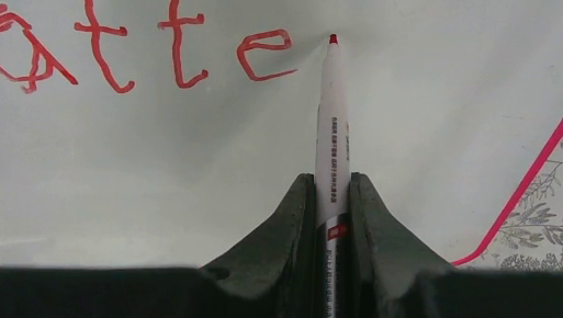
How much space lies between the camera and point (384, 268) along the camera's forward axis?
0.077m

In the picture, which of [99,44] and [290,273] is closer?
[290,273]

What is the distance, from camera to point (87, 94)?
200 mm

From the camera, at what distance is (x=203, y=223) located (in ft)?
0.895

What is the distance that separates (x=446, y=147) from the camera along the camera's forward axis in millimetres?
230

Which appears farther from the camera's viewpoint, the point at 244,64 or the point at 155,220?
the point at 155,220

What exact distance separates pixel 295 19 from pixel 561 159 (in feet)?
0.985

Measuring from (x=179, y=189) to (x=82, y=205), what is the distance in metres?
0.051

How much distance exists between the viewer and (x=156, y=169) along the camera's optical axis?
23.6 cm

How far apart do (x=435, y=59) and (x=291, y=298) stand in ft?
0.477

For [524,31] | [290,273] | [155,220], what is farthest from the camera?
[155,220]

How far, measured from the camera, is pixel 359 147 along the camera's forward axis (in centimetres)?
22.7

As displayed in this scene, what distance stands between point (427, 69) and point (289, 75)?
5.8cm

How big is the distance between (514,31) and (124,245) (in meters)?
0.235

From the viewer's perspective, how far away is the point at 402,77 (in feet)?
0.641

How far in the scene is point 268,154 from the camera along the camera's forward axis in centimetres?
23.0

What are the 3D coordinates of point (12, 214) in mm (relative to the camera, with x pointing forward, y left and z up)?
(261, 137, -28)

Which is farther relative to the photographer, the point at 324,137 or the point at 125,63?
the point at 125,63

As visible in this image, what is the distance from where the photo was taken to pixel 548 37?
7.14 inches

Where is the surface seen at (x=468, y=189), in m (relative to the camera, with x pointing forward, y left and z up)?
(0.257, -0.104, -0.017)

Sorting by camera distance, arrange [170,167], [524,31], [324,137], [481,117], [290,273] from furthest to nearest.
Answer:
[170,167] → [481,117] → [524,31] → [324,137] → [290,273]

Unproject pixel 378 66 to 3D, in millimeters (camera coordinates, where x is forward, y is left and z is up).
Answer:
(191, -40, 38)

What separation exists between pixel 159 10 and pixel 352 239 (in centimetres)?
11.1
